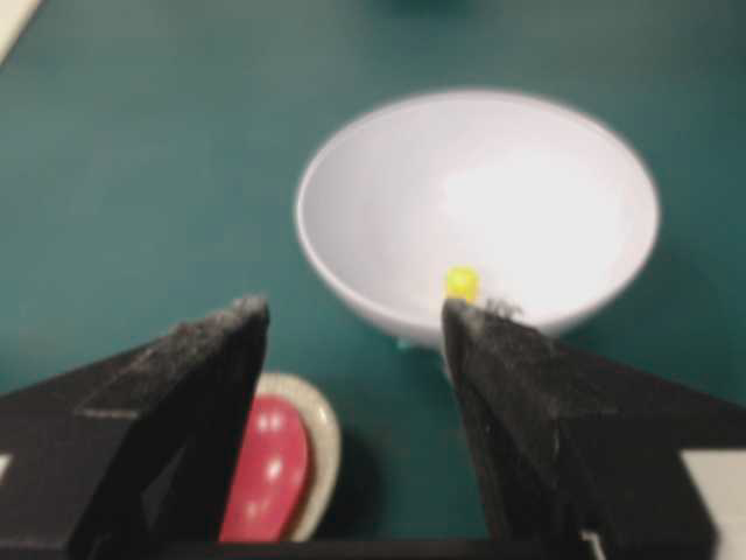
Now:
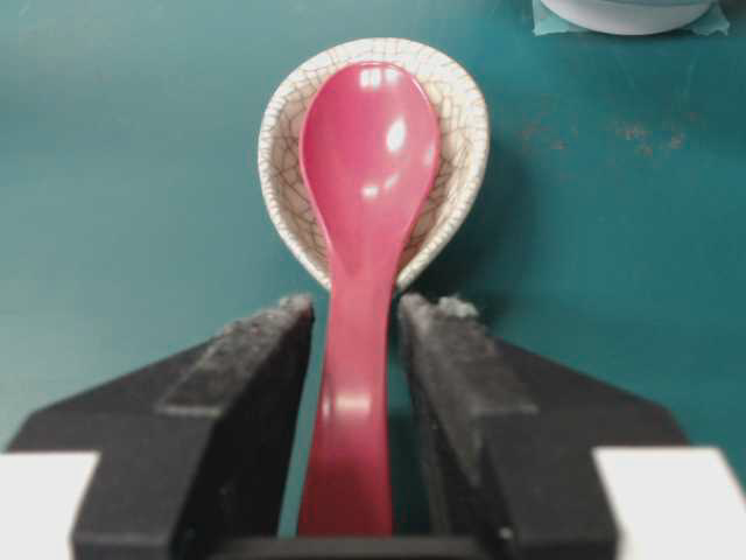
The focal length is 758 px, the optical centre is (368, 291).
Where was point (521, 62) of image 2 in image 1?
[384, 374]
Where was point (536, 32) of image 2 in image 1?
[399, 346]
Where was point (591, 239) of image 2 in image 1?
[415, 532]
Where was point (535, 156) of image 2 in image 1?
[384, 459]
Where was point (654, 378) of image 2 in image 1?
out of view
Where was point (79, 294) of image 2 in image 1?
out of view
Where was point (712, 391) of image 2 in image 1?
out of view
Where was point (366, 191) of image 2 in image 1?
[249, 508]
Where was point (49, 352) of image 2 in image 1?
out of view
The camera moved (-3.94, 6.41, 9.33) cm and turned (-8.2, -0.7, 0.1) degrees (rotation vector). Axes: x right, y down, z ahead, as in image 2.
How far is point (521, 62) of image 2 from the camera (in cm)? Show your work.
Same point in image 1: (384, 374)
Lens distortion: small
Corrected for the turn = (384, 374) rotated by (8.2, 0.7, -0.1) degrees = (393, 265)
Disparity in y = 265 − 62 = 203 px
Pixels from centre = 265 − 291 = -26 px
Depth = (focal length × move down − pixels from centre × move ahead) ÷ disparity = (758 × 6.41 − (-26) × 9.33) ÷ 203 = (4858.78 − (-242.58)) ÷ 203 = 5101.36 ÷ 203 = 25.1 cm
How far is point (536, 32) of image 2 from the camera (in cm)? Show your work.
Same point in image 1: (399, 346)
Lens distortion: small
Corrected for the turn = (399, 346) rotated by (8.2, 0.7, -0.1) degrees = (408, 237)
Disparity in y = 237 − 32 = 205 px
Pixels from centre = 237 − 291 = -54 px
Depth = (focal length × move down − pixels from centre × move ahead) ÷ disparity = (758 × 6.41 − (-54) × 9.33) ÷ 205 = (4858.78 − (-503.82)) ÷ 205 = 5362.6 ÷ 205 = 26.2 cm
